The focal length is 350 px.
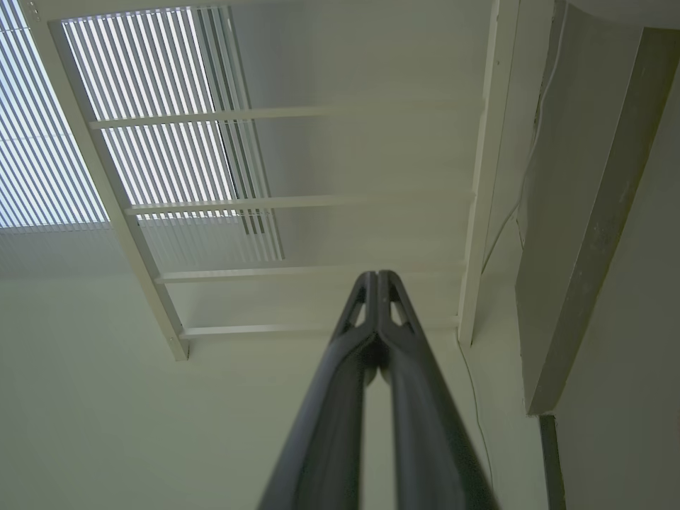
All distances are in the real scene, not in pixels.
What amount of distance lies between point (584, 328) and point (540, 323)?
0.102 metres

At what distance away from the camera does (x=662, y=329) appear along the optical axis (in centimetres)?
54.2

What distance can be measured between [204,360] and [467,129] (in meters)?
1.028

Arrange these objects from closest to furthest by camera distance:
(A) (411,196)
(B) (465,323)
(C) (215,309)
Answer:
(A) (411,196) → (B) (465,323) → (C) (215,309)

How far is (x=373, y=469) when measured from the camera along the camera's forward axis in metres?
0.922

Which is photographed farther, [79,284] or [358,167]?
[79,284]

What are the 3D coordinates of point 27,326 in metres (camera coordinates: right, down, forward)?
(-1.048, 0.241, 1.191)

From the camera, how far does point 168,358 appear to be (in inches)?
43.49

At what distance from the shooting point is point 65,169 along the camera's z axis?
1116 mm

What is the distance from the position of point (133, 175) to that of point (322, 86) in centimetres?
57.4

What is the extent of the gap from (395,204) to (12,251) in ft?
4.395

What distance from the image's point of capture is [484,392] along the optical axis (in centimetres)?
95.8

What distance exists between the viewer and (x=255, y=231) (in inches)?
43.80

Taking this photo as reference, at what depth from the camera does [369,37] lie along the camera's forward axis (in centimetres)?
82.8

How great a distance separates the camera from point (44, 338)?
1.170m

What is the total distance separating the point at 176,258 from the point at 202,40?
0.666m

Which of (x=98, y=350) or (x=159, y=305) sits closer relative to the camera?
(x=159, y=305)

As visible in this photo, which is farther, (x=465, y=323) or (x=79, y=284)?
(x=79, y=284)

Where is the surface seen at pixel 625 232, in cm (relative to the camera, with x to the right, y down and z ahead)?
(55.2, -4.3, 62.0)

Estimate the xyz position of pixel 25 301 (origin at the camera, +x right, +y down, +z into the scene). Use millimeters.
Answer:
(-1080, 160, 1222)

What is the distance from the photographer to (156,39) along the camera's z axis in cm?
80.1

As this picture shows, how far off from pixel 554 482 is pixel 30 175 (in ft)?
5.989

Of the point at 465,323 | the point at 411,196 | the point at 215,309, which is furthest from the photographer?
the point at 215,309
